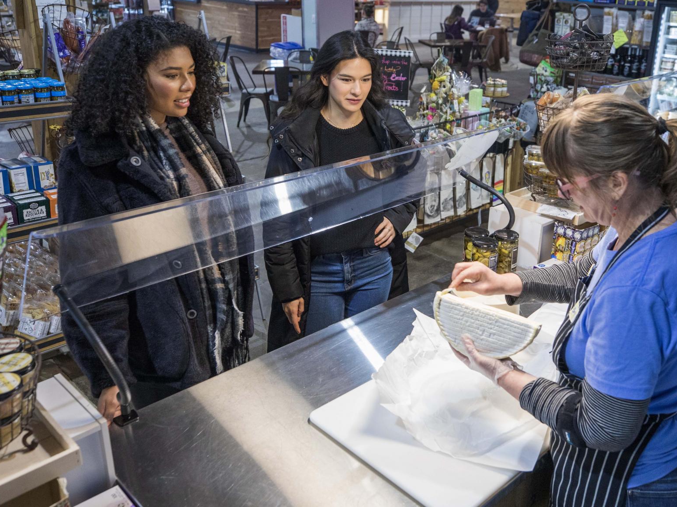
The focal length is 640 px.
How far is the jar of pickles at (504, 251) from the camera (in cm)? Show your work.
Endpoints: (503, 228), (511, 272)
Actual size ≈ 15.7 cm
Size in pixels = √((511 − 503)² + (272 − 228)²) = 45 px
Depth = focal length × actual size / size in pixels = 640 × 15.7 / 45 = 223.3 cm
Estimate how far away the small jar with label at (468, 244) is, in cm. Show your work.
Endpoints: (485, 228), (463, 260)
Actual size ≈ 13.9 cm
Size in pixels = √((485 − 463)² + (260 − 228)²) = 39 px
Depth = focal length × actual size / size in pixels = 640 × 13.9 / 39 = 228.1 cm
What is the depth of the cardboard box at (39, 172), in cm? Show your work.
Endpoints: (32, 155), (51, 188)
Actual size ≈ 20.4 cm
Size in pixels = √((51 − 32)² + (188 − 155)²) = 38 px
Depth = focal length × actual size / size in pixels = 640 × 20.4 / 38 = 343.6 cm
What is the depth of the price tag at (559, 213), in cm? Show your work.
Endpoints: (538, 206), (574, 217)
Actual size ≈ 14.0 cm
Size in pixels = √((574 − 538)² + (217 − 206)²) = 38 px
Depth = focal length × actual size / size in pixels = 640 × 14.0 / 38 = 235.8 cm
